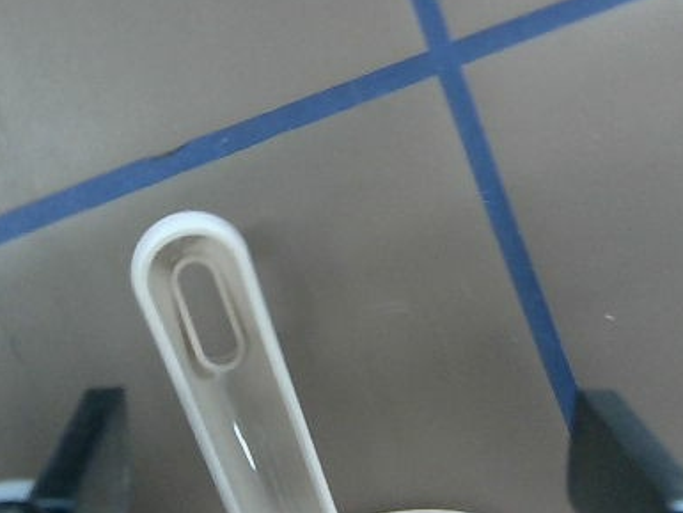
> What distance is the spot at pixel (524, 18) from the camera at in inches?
12.3 inches
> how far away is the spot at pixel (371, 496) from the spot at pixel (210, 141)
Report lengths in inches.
5.7 inches
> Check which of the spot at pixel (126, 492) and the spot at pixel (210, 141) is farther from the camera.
The spot at pixel (210, 141)
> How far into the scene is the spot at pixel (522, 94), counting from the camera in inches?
12.4 inches
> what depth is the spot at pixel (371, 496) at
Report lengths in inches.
12.2 inches
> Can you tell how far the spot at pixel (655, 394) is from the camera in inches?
13.0 inches
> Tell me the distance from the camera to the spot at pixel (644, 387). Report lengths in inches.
13.0 inches
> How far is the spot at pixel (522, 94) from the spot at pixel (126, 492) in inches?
8.7 inches
